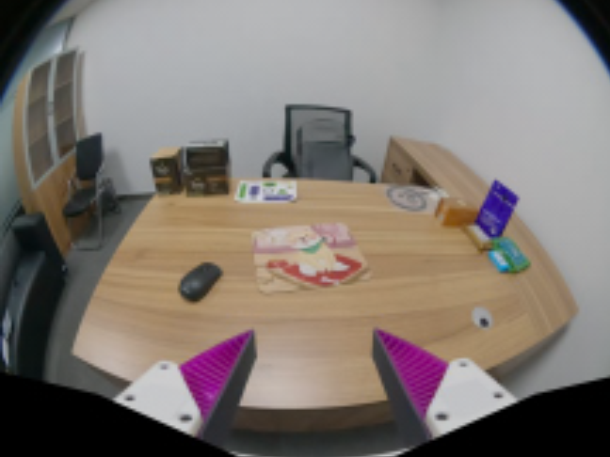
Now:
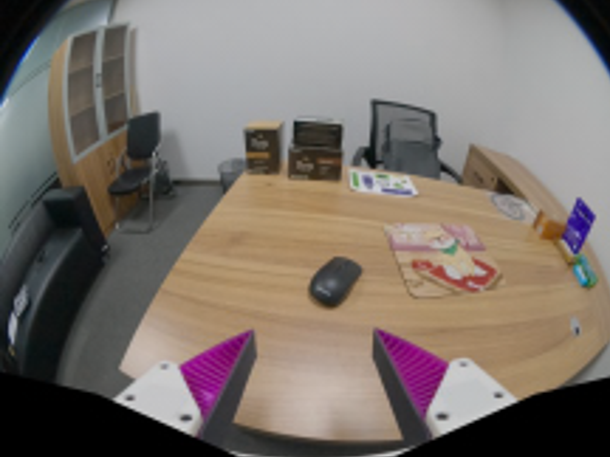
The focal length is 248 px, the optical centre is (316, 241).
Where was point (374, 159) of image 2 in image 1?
[289, 162]
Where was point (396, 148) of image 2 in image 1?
[307, 150]
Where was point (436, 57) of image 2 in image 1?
[357, 55]
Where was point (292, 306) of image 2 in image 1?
[169, 302]
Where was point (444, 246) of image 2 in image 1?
[307, 246]
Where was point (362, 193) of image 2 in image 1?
[244, 203]
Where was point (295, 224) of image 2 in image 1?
[182, 238]
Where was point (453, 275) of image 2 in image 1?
[307, 271]
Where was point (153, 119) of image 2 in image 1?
[97, 141]
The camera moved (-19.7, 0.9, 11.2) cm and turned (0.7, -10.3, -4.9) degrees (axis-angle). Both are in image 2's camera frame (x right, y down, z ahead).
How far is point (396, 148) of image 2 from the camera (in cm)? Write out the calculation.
In image 1: (307, 150)
Lens distortion: too large to triangulate
Estimated depth ≈ 121.8 cm
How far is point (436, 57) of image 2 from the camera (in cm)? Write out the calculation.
In image 1: (357, 55)
Lens distortion: too large to triangulate
Estimated depth ≈ 121.4 cm
